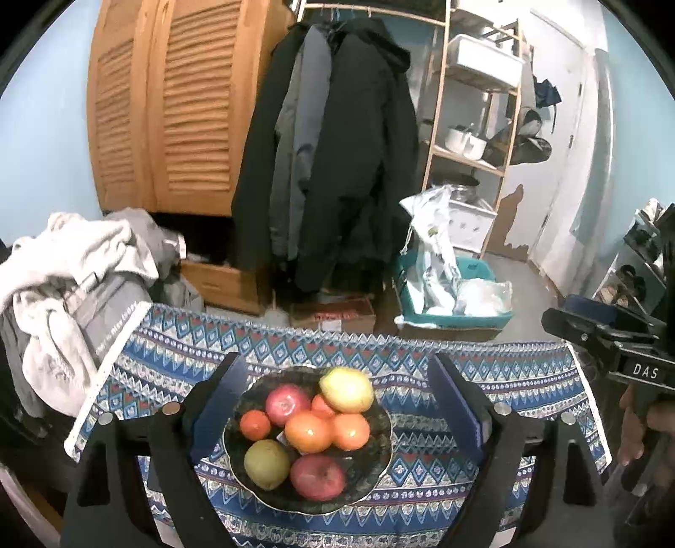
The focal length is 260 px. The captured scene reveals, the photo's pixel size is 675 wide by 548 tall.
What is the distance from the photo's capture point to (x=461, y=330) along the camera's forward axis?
2.127 ft

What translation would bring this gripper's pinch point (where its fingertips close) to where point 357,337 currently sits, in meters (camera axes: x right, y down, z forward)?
(0.042, 0.069, 0.373)

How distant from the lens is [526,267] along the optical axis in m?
1.63

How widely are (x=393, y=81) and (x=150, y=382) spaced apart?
848mm

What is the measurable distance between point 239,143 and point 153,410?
64.6 cm

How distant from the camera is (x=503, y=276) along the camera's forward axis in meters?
1.49

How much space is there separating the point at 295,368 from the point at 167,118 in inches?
30.23

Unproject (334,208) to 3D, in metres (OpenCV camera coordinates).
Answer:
(-0.002, -0.167, 0.554)

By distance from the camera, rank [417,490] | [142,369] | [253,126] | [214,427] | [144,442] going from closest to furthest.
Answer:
[144,442], [214,427], [417,490], [142,369], [253,126]

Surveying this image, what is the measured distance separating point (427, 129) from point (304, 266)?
74.8 cm

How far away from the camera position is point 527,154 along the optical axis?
2.147 feet

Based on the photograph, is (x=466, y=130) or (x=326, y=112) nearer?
(x=326, y=112)

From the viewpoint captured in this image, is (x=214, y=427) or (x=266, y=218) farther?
(x=266, y=218)

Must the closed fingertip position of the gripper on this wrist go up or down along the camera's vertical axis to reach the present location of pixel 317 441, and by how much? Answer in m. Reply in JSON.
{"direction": "down", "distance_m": 0.165}

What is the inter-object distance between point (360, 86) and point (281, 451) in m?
0.70

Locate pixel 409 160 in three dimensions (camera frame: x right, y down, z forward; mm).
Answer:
(193, -325, 606)

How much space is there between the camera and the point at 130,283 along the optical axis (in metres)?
0.44

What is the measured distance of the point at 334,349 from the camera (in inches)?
18.92

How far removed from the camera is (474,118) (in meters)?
0.81

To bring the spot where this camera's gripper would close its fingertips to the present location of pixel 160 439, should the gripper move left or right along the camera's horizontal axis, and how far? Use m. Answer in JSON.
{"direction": "left", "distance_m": 0.053}

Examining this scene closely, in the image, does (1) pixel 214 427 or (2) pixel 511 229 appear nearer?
(1) pixel 214 427

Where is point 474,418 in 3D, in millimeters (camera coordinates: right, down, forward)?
(46, 45, 69)

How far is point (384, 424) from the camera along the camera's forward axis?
1.109 feet

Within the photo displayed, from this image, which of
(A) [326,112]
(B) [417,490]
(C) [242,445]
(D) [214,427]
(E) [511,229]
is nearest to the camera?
(D) [214,427]

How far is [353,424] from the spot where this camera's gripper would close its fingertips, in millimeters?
261

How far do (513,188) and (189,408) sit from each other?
195.5cm

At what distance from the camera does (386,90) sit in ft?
1.61
